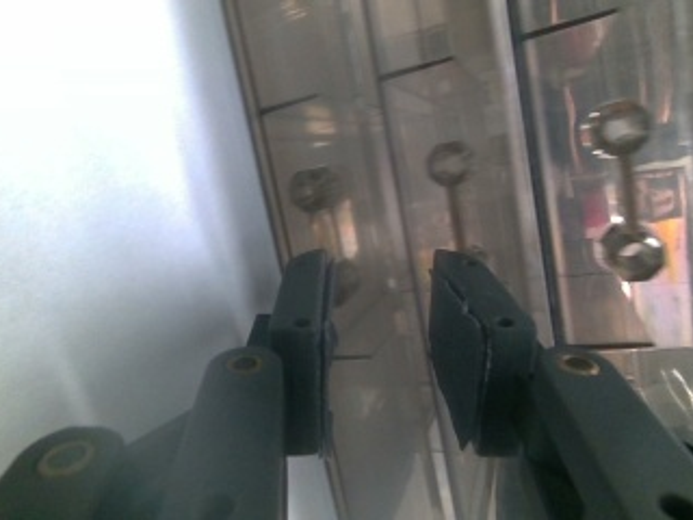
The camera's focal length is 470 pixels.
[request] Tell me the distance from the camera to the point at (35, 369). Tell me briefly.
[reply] Estimated at 0.071m.
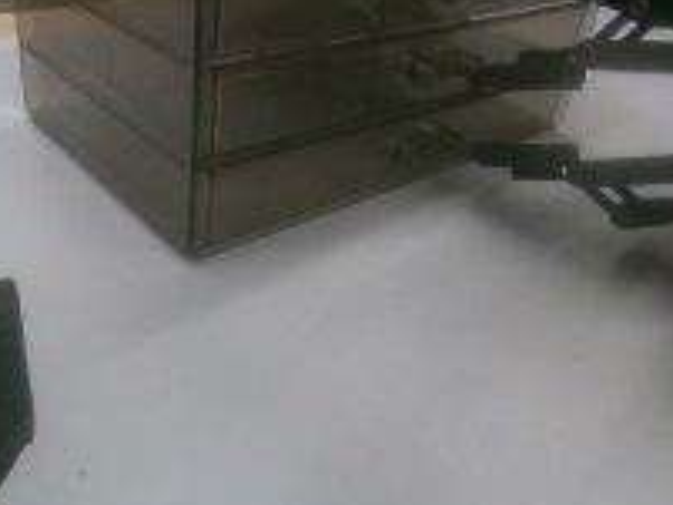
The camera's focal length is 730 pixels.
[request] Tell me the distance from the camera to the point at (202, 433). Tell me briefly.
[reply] Estimated at 0.190m.
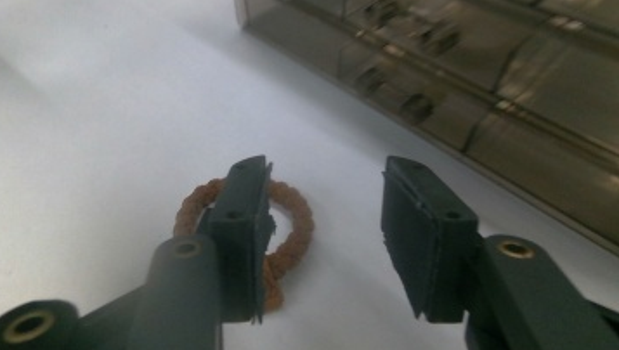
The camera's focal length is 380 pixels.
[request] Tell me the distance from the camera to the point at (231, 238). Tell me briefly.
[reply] Estimated at 0.071m.
